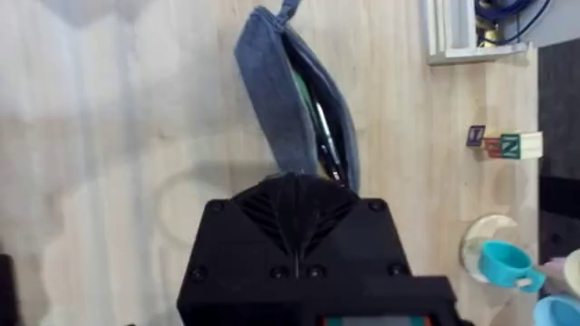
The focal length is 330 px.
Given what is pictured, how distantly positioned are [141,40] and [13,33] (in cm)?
13.0

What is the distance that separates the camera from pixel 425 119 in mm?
453

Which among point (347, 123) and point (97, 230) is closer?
point (347, 123)

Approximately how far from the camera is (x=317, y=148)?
387 mm

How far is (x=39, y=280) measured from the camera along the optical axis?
1.237 ft

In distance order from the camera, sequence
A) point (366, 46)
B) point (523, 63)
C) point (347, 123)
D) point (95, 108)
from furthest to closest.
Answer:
point (523, 63), point (366, 46), point (95, 108), point (347, 123)

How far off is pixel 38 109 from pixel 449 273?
0.564m

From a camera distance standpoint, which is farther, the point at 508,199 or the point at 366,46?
the point at 508,199

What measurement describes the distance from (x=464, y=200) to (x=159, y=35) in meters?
0.458

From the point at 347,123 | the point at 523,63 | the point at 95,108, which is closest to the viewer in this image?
the point at 347,123

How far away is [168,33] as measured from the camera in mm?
385

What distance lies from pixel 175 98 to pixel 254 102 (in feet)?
0.306

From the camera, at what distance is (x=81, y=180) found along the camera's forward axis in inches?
14.89

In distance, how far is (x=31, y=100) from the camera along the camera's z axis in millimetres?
363

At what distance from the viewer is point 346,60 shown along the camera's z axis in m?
0.426

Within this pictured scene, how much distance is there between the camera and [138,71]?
15.03 inches

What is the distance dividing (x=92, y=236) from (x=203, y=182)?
0.458 feet

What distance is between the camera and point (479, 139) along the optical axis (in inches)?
17.47

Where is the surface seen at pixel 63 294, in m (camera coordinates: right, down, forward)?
(-0.267, 0.159, 0.383)

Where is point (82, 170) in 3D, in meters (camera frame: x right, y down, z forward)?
(-0.242, 0.014, 0.378)

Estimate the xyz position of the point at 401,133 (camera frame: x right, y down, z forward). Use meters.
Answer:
(0.146, -0.033, 0.448)

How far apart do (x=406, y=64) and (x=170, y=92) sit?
303mm

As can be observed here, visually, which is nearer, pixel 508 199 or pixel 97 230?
pixel 97 230
